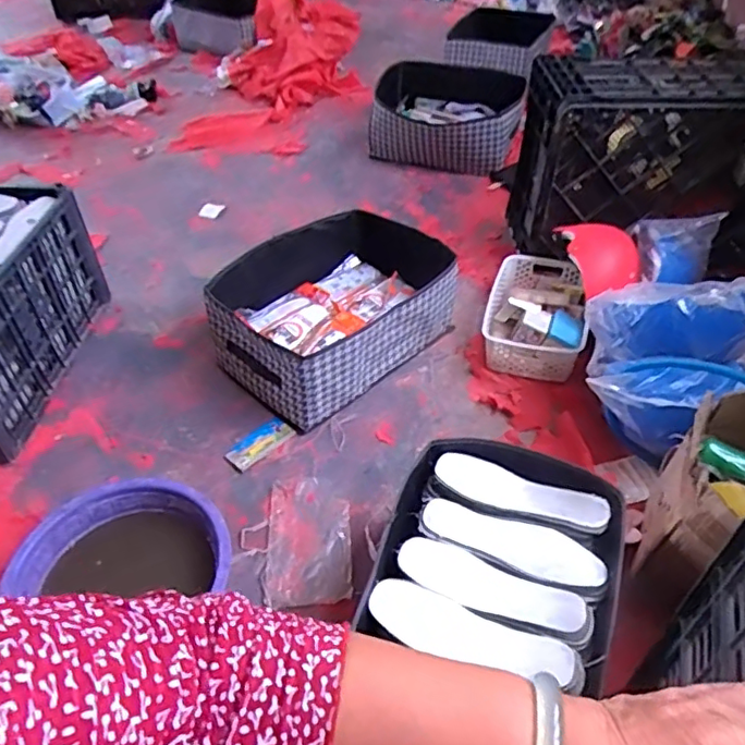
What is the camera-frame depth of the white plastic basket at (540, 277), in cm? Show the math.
Opposite edges: (534, 256), (534, 379)
True size across the line of sight ≈ 25.4 cm
Size in pixels = 379 - 256 = 123 px
Focal length ≈ 620 px
Distance from the camera = focal length · true size / size in pixels = 620 · 25.4 / 123 = 128.0 cm
